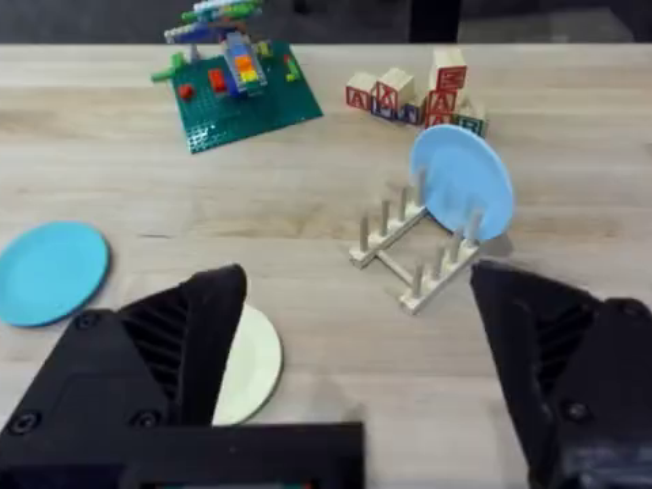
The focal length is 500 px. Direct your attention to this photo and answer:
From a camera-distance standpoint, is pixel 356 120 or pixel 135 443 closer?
pixel 135 443

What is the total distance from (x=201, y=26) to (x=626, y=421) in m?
0.570

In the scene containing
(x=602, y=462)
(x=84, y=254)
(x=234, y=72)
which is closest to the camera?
(x=602, y=462)

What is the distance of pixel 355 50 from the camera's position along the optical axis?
654mm

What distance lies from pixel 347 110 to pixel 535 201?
0.796 ft

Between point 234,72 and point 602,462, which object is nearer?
point 602,462

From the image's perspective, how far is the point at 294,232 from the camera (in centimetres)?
50.6

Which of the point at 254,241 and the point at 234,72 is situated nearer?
the point at 254,241

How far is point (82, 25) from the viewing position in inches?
91.15

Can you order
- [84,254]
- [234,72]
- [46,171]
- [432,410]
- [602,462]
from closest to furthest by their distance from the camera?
[602,462]
[432,410]
[84,254]
[234,72]
[46,171]

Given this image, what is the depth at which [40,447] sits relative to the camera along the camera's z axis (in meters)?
0.106

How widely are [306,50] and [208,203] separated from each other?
26.6 centimetres

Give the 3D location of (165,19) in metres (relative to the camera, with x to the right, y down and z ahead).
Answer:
(-0.728, -1.022, 2.287)

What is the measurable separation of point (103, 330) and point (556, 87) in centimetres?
60.4

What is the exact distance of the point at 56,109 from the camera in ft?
2.087

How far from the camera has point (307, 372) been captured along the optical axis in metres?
0.429

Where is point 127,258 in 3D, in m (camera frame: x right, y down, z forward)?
(-0.197, 0.014, 0.507)

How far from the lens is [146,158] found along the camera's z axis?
57.9 centimetres

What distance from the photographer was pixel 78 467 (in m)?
0.101

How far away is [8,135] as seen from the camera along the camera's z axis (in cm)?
61.8

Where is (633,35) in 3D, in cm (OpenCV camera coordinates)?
(120.5, -81.9, 186.7)

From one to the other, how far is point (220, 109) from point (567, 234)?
41.7cm

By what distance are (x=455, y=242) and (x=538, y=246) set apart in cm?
9.5
